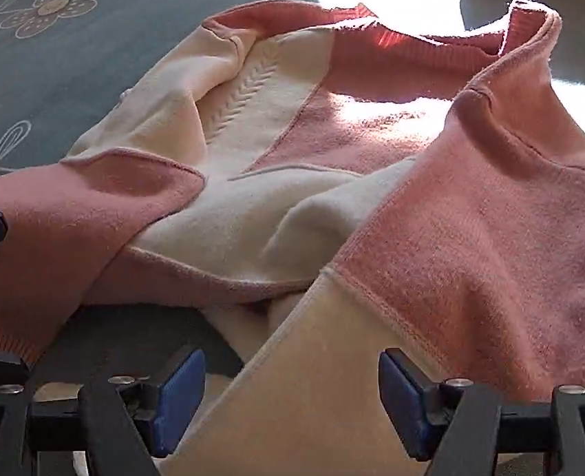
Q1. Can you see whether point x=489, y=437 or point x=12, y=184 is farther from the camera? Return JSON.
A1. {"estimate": "point x=12, y=184"}

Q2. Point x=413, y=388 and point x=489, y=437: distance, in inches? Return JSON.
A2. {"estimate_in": 1.1}

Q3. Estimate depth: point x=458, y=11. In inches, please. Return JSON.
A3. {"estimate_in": 19.4}

